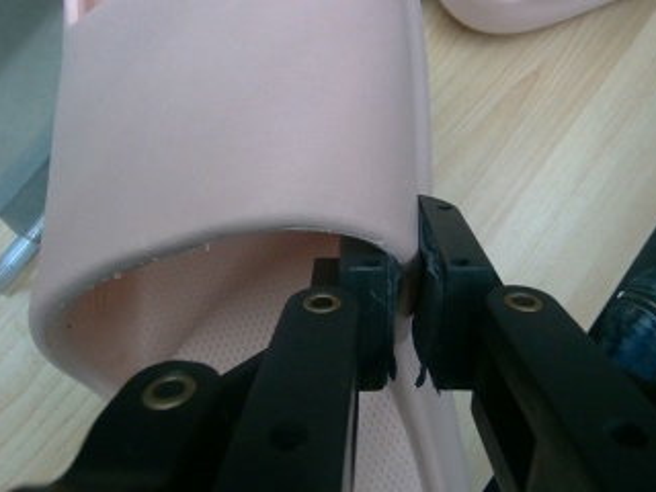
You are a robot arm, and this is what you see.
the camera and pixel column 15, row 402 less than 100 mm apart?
no
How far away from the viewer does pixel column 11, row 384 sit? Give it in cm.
About 25.3 cm.
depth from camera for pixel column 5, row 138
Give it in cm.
It's 26.2 cm away.
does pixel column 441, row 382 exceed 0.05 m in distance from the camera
yes
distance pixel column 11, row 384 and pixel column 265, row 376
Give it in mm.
256 mm or so.
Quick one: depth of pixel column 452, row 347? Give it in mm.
It's 85 mm away.
